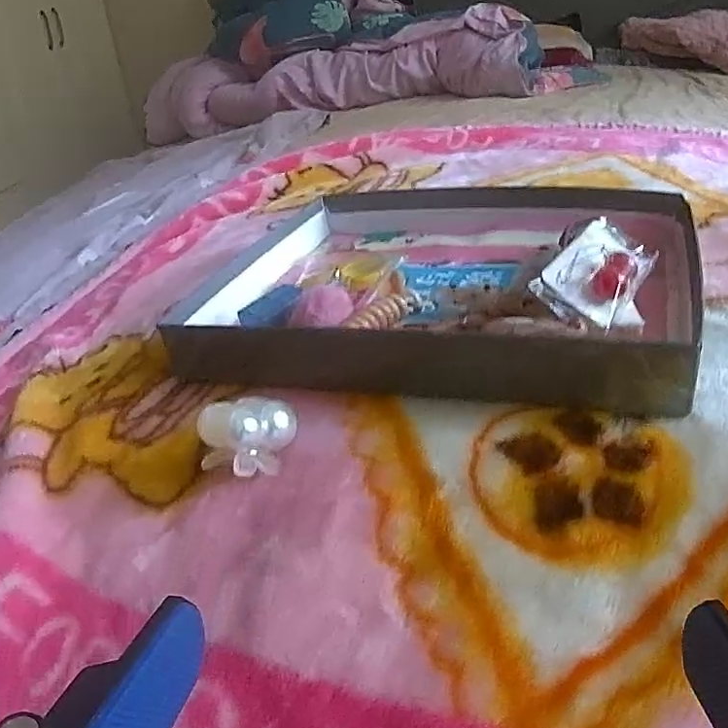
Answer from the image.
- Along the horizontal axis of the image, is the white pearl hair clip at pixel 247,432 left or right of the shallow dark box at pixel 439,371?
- Left.
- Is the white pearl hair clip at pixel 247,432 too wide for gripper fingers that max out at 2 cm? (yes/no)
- Yes.
